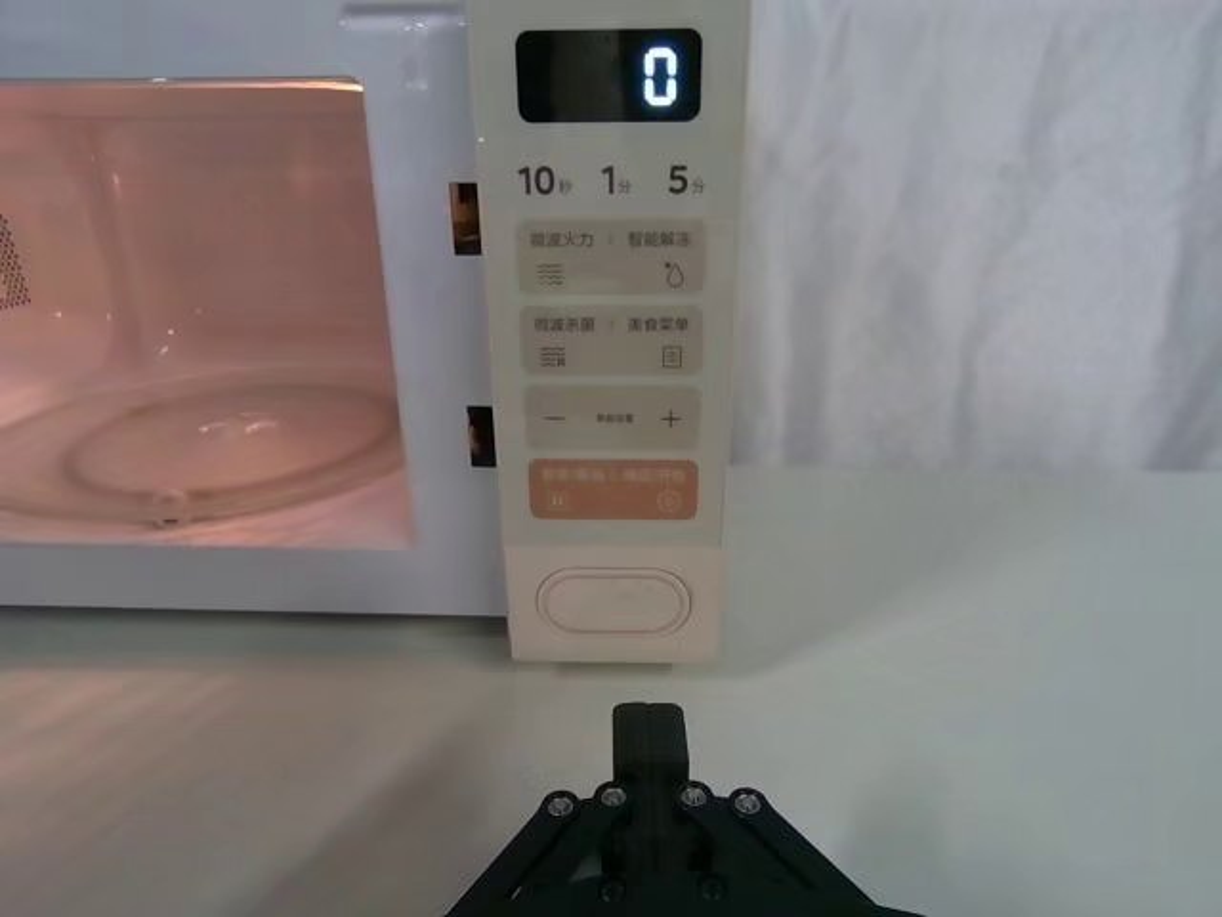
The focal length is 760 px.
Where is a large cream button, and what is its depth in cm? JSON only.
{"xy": [611, 602], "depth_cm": 28.1}
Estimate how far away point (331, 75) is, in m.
0.216
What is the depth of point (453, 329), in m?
0.245
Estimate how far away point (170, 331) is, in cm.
55.2
